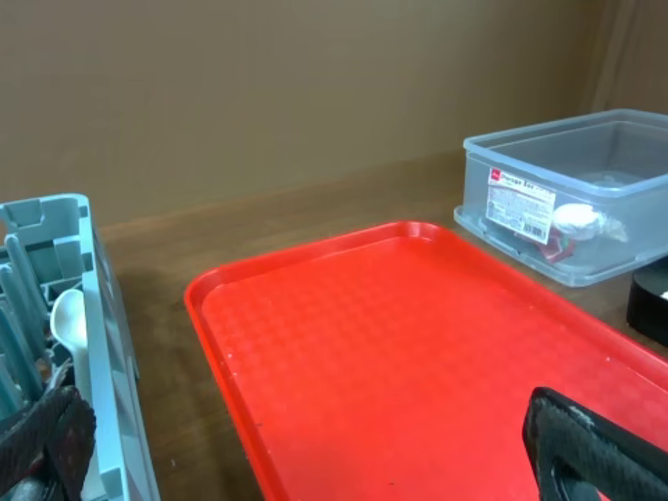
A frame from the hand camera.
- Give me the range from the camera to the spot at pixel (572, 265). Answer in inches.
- about 17.5 inches
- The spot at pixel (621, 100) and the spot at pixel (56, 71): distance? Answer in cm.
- about 100.7 centimetres
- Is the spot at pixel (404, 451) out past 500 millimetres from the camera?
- no
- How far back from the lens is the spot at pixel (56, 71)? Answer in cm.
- about 46.8 centimetres
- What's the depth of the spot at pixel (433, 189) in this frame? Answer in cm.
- about 65.6 centimetres
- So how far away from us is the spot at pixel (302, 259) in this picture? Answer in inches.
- about 18.9 inches
